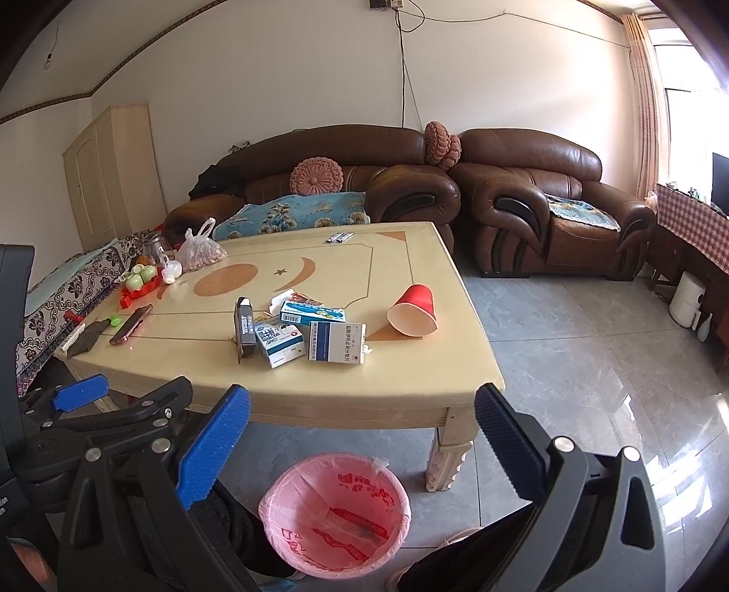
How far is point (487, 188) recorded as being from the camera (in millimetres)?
1233

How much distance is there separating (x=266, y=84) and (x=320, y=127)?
2.279ft

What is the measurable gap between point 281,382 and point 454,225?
1501mm

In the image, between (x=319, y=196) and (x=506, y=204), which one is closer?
(x=506, y=204)

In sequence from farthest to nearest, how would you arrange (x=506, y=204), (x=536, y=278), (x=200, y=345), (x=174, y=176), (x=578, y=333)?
(x=174, y=176)
(x=536, y=278)
(x=506, y=204)
(x=578, y=333)
(x=200, y=345)

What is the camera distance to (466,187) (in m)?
1.398

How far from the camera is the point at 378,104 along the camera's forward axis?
1.730 meters

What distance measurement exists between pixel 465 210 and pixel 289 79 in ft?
5.756

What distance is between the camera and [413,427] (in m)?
0.433

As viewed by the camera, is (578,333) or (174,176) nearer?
(578,333)

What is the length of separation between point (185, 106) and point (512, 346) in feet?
10.433

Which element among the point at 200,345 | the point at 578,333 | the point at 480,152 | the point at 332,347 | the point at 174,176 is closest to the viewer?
the point at 332,347

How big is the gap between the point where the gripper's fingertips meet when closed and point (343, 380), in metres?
0.280

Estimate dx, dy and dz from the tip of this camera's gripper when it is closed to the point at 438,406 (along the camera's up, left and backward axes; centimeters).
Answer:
(-10.4, -10.9, -24.3)

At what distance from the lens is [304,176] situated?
1689 mm

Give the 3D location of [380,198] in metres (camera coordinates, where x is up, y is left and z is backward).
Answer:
(0.549, -0.098, -1.327)

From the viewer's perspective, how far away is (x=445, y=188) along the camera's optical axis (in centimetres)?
124.4

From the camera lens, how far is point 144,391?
43.9cm

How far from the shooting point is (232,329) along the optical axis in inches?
20.90

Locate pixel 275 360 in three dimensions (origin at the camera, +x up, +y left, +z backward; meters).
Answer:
(-0.082, 0.133, -0.419)

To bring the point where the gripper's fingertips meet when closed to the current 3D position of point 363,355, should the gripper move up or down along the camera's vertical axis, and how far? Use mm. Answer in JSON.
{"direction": "down", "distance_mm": 34}

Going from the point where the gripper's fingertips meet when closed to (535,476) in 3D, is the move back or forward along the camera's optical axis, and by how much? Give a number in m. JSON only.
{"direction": "back", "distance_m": 0.065}

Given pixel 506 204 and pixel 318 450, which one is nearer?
pixel 318 450

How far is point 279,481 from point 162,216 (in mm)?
3077

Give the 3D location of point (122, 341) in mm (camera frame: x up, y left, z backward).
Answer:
(-85, 606, -517)

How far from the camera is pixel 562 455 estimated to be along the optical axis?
0.206 ft

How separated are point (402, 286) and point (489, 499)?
614 millimetres
